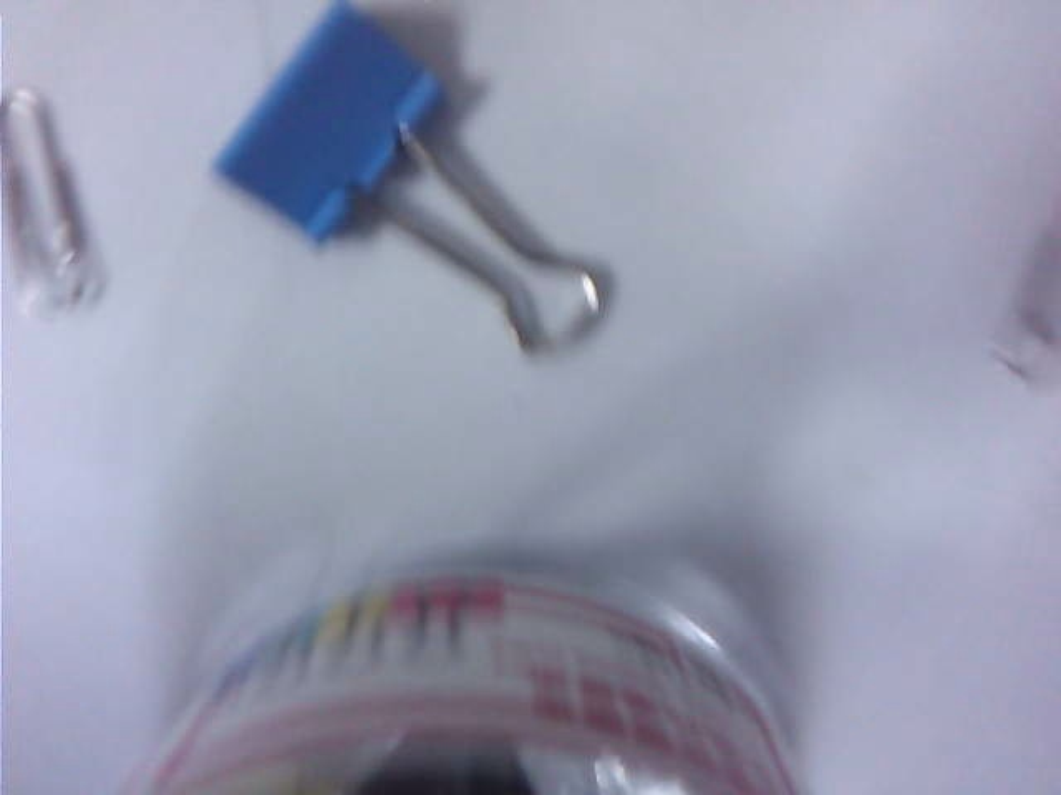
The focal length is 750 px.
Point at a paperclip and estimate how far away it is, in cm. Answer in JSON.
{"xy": [47, 209], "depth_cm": 9.9}
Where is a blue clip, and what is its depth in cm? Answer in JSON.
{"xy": [334, 120], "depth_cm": 9.0}
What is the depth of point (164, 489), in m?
0.108
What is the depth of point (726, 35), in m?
0.094
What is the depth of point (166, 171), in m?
0.098
